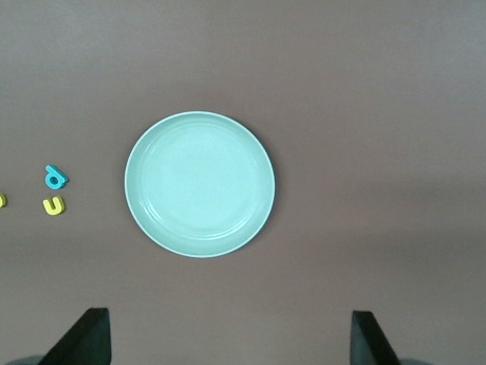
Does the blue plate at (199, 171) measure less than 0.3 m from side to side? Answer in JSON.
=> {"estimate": true}
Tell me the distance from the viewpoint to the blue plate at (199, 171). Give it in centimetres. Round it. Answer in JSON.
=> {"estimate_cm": 56}
